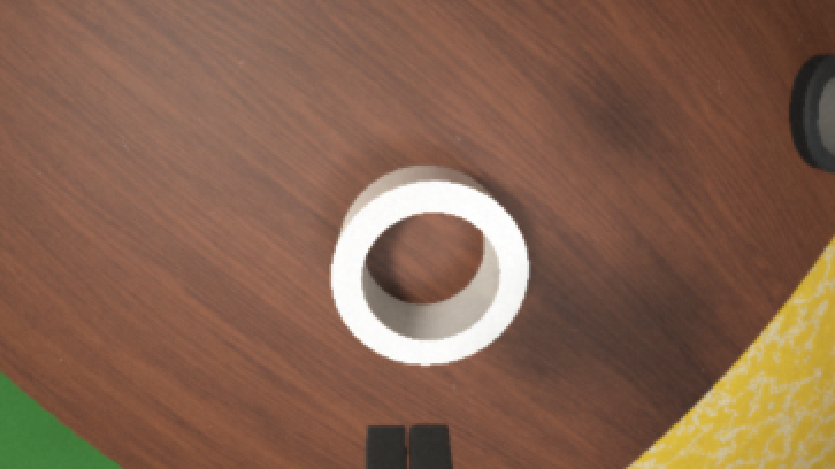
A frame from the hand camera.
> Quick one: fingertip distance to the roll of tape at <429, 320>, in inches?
about 7.7 inches
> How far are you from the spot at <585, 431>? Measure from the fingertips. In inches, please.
about 12.4 inches
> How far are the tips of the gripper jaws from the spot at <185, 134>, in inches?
about 9.7 inches
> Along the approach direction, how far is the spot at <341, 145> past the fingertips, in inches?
about 8.2 inches
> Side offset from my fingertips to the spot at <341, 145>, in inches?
0.9 inches left
